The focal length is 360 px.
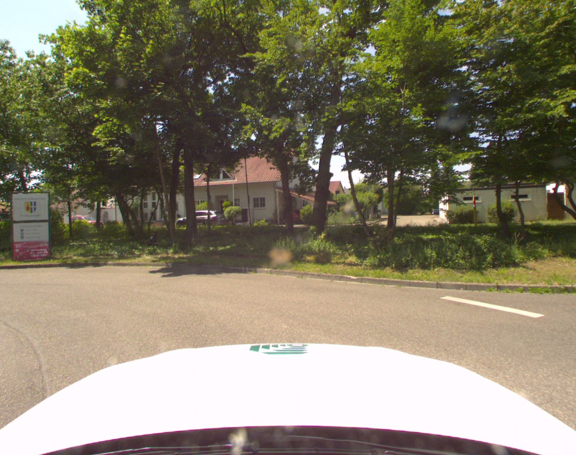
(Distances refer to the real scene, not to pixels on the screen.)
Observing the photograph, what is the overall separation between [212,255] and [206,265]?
205 cm

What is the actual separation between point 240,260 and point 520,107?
9.16 meters

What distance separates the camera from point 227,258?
11833 mm

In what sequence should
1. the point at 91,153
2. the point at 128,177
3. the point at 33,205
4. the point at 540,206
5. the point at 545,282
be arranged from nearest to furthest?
the point at 545,282 < the point at 33,205 < the point at 91,153 < the point at 128,177 < the point at 540,206

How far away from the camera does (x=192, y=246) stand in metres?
14.8

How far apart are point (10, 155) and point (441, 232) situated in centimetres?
1863

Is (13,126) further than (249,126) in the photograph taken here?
Yes

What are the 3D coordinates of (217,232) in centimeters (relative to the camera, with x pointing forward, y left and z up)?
(1849, 374, -23)

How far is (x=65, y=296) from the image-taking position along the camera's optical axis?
22.9ft

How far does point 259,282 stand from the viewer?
8.03 m

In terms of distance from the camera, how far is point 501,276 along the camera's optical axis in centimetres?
734

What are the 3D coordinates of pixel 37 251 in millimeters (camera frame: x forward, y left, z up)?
(13436, 9677, -904)

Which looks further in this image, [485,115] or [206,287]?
[485,115]

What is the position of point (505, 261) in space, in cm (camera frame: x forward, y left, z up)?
(820, -478, -72)

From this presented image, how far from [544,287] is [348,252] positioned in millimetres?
4451

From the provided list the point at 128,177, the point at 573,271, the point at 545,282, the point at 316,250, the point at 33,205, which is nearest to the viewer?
the point at 545,282

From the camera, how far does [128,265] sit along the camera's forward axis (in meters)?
11.7

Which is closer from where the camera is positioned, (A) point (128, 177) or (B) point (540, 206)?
(A) point (128, 177)

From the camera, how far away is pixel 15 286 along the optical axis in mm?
8317

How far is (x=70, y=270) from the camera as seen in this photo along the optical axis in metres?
10.9

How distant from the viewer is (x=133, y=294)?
23.5 ft

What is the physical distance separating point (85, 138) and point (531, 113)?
665 inches

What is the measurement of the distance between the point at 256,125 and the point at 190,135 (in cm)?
314
